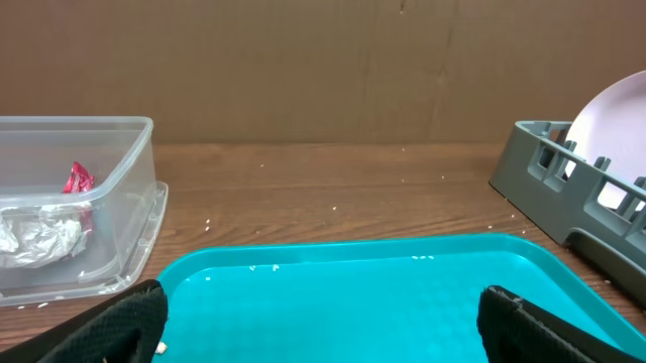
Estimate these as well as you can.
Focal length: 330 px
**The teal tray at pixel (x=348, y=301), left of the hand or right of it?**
right

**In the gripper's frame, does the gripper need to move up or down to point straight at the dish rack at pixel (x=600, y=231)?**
down

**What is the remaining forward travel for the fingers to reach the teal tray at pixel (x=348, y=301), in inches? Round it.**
~6 in

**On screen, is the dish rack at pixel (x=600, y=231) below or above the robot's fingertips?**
above

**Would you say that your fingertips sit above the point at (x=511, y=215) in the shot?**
no

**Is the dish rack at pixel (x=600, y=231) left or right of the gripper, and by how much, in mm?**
310 mm to the right

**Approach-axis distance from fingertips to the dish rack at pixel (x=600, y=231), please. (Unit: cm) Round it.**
~23 cm

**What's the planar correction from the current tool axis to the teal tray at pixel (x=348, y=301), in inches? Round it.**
1 in to the right / 6 in down

